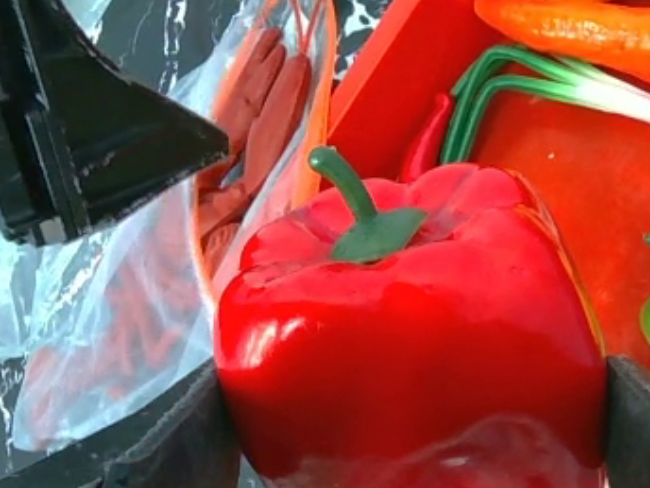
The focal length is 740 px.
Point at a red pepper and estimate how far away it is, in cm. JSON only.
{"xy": [410, 358], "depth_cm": 11.9}
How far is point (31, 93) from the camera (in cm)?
23.6
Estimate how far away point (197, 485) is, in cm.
11.4
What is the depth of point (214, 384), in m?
0.127
